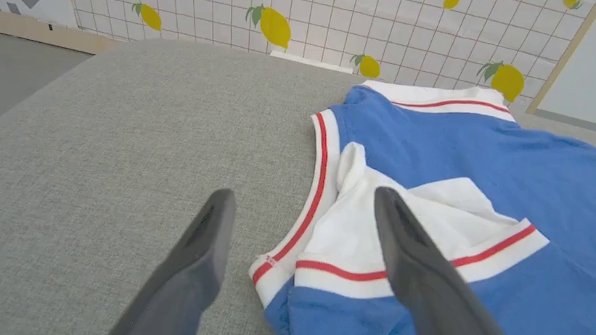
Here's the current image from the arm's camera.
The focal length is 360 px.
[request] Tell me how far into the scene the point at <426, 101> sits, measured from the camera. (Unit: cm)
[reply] 36.4 cm
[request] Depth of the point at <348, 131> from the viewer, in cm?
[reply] 29.2 cm
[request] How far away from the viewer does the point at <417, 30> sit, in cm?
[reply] 84.7 cm
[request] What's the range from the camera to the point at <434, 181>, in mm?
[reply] 277 mm
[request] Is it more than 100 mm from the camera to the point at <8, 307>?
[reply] yes
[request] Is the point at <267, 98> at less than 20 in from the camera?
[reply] yes
